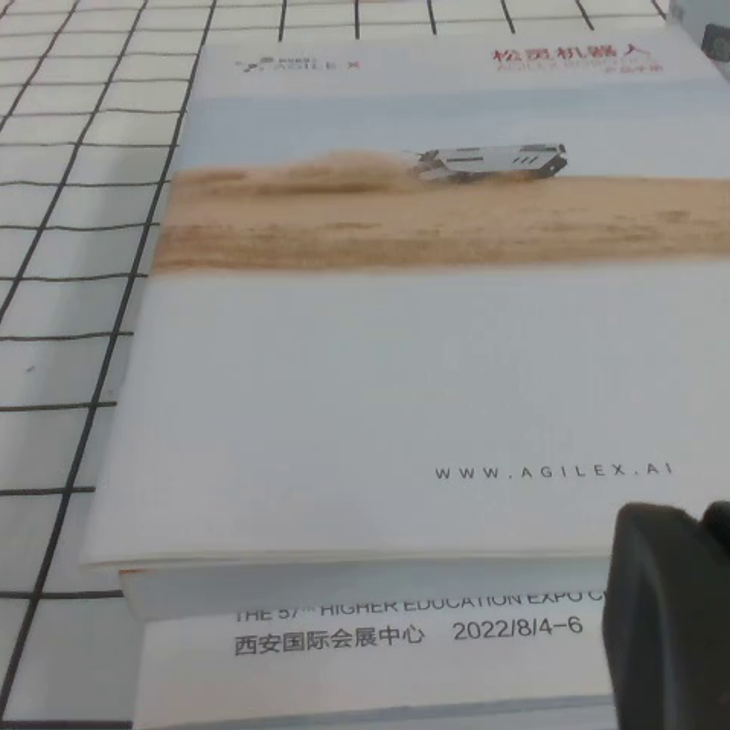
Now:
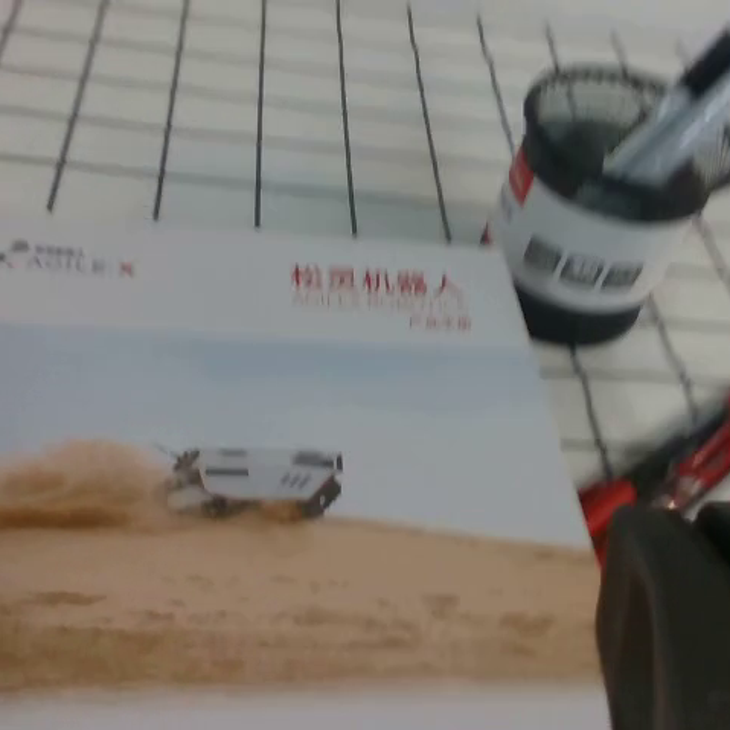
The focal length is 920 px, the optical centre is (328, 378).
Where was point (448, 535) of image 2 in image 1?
[671, 180]
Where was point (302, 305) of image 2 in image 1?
[506, 71]
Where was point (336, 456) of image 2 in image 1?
[557, 145]
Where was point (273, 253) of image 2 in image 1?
[475, 49]
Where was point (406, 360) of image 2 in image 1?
[608, 94]
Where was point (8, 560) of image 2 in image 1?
[299, 209]
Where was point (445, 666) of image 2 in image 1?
[685, 246]
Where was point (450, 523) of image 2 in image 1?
[671, 174]
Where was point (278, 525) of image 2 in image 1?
[516, 183]
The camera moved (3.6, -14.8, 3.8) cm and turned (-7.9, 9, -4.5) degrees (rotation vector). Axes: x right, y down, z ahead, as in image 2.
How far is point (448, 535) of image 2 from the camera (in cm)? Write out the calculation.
Match in image 1: (671, 180)
Lens distortion: small
Without the rotation = (671, 180) rotated by (7.9, -9, 4.5) degrees = (543, 77)
Disparity in y = 77 − 535 = -458 px
Pixels from centre = 77 − 378 = -301 px
Depth = (focal length × move down − pixels from centre × move ahead) ÷ disparity = (920 × (-14.8) − (-301) × 3.8) ÷ (-458) = (-13616 − (-1143.8)) ÷ (-458) = -12472.2 ÷ (-458) = 27.2 cm
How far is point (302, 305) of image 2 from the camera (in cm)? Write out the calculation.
Match in image 1: (506, 71)
Lens distortion: small
Without the rotation = (506, 71) rotated by (7.9, -9, 4.5) degrees = (394, -60)
Disparity in y = -60 − 305 = -365 px
Pixels from centre = -60 − 378 = -438 px
Depth = (focal length × move down − pixels from centre × move ahead) ÷ disparity = (920 × (-14.8) − (-438) × 3.8) ÷ (-365) = (-13616 − (-1664.4)) ÷ (-365) = -11951.6 ÷ (-365) = 32.7 cm
